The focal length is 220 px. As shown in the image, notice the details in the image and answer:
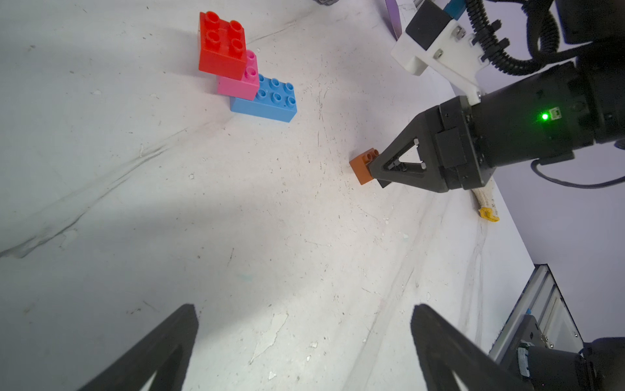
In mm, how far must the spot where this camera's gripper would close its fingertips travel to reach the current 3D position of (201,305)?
97

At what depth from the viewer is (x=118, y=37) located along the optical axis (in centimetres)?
17.7

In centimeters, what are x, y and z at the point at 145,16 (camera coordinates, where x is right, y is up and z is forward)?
(-14.3, 14.6, 19.4)

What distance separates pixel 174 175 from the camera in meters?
0.169

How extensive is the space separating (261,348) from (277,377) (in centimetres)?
2.3

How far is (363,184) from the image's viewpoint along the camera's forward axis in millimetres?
276

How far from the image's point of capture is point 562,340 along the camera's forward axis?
443mm

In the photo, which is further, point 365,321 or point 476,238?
point 476,238

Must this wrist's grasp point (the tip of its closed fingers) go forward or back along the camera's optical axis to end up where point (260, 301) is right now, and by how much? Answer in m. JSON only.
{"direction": "forward", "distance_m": 0.078}

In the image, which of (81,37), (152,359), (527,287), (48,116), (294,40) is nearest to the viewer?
(152,359)

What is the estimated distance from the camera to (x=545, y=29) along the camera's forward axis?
15.8 centimetres

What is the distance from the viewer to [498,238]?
0.434 metres

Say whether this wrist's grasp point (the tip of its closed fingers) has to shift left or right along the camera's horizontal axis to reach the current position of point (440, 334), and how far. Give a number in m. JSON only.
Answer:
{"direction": "right", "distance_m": 0.047}

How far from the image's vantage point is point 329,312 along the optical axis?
201 mm

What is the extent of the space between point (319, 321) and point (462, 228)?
12.29 inches

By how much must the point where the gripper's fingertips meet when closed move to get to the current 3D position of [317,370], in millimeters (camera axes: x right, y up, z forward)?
(8, -86, 85)

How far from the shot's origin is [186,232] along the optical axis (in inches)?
6.35

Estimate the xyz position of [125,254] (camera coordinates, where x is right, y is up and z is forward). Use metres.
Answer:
(-0.116, -0.037, 0.140)

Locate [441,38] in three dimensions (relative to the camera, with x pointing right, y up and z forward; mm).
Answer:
(110, 118, 179)

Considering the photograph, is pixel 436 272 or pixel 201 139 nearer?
pixel 201 139

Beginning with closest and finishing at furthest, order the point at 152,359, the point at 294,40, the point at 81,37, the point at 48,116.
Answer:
the point at 152,359 < the point at 48,116 < the point at 81,37 < the point at 294,40

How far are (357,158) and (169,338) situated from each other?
0.779 feet

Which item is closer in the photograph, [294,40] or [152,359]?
[152,359]

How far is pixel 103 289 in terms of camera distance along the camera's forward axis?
0.131m

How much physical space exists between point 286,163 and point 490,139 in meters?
0.172

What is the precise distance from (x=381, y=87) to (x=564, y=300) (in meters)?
0.649

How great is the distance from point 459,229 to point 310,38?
1.202 feet
